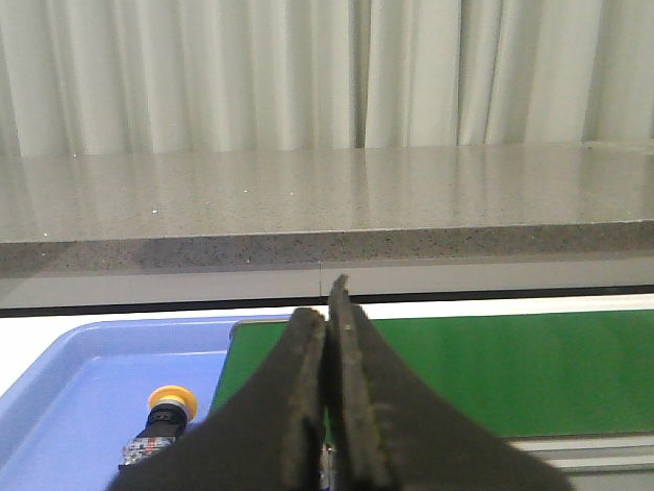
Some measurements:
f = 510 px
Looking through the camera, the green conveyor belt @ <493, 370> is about 14.6 inches away.
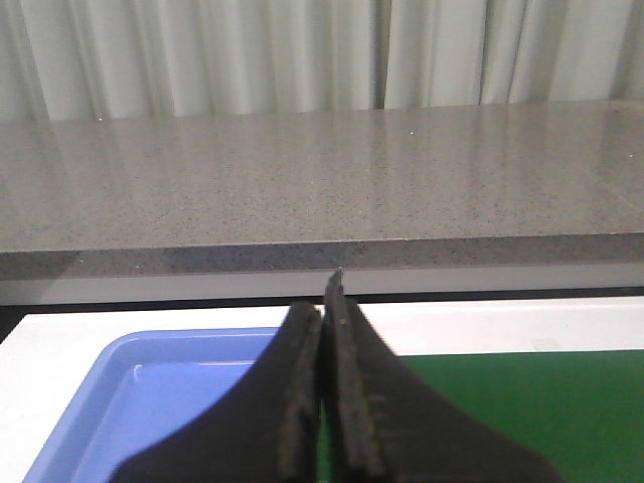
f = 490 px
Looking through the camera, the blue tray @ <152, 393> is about 19.8 inches away.
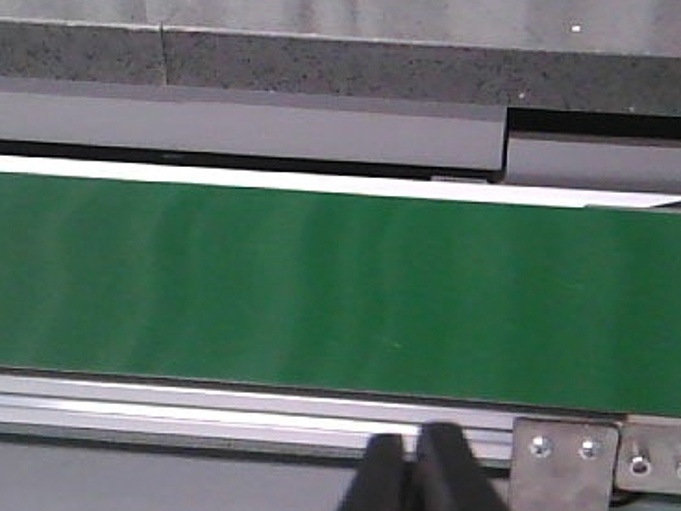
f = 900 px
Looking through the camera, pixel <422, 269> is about 14.4 inches away.
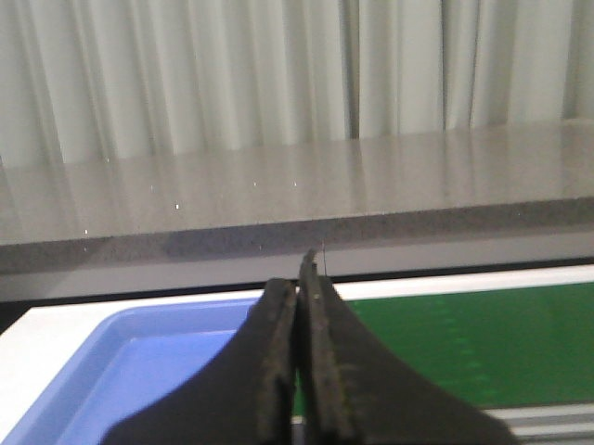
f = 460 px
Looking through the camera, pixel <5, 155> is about 46.1 inches away.
